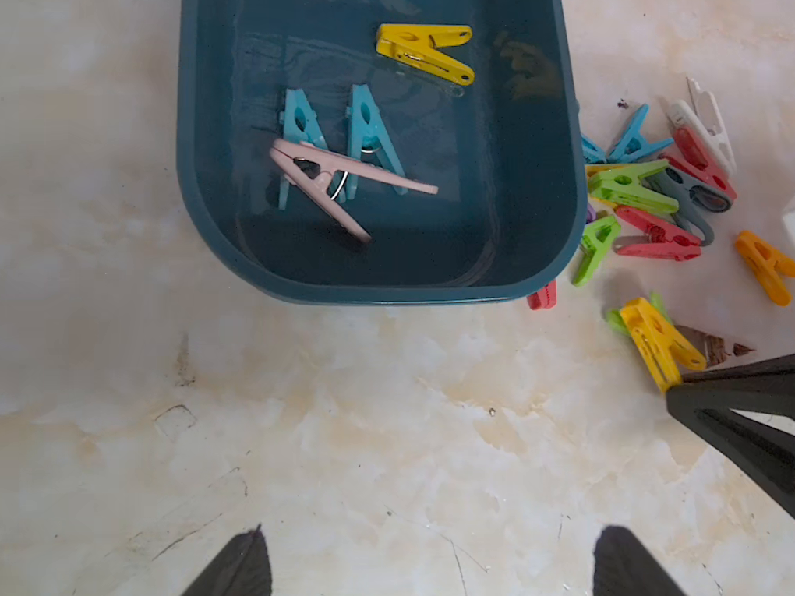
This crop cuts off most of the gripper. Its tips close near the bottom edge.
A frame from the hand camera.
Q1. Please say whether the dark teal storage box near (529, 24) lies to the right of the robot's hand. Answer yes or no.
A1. Yes

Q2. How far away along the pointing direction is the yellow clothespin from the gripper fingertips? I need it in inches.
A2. 9.3 in

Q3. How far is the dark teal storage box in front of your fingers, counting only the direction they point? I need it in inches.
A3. 8.8 in

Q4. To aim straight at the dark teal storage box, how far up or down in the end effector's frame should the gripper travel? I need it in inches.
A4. 2.9 in up

